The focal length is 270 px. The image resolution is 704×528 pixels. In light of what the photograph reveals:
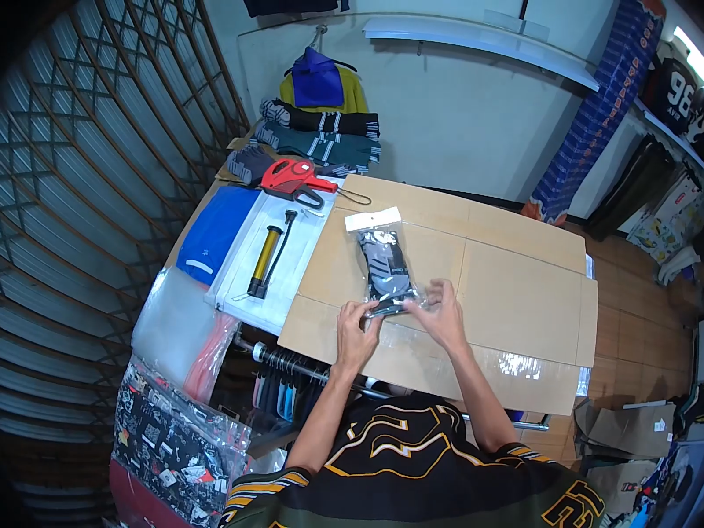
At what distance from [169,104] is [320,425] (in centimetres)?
176.7

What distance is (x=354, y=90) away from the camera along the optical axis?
3.802ft

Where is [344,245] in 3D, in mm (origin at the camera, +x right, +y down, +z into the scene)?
(-19, -46, 662)

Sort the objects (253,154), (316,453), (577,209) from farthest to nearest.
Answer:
1. (577,209)
2. (253,154)
3. (316,453)

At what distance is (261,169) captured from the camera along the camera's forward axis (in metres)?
0.896

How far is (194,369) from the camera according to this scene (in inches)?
23.35

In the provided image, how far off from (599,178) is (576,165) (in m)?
0.495

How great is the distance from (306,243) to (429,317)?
0.362m

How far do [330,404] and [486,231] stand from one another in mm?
546

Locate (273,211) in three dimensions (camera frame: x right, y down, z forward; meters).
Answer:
(-0.227, -0.151, 0.742)

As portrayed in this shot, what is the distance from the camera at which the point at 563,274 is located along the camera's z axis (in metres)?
0.551

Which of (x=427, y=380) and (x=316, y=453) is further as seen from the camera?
(x=427, y=380)

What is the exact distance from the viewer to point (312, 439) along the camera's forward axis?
42.7cm

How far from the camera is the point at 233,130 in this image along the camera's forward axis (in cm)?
172.4

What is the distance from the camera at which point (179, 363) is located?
0.611 metres

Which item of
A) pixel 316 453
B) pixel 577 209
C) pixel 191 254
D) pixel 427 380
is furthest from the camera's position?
pixel 577 209

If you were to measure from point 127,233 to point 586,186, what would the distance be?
3.033 m

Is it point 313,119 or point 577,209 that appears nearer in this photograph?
point 313,119

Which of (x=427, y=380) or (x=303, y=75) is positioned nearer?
(x=427, y=380)

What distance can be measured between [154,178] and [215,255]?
3.145 feet

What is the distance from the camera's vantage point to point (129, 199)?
3.615ft

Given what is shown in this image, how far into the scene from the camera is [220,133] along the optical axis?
63.28 inches

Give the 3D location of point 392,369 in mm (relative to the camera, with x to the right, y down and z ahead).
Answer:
(83, 222, 535)
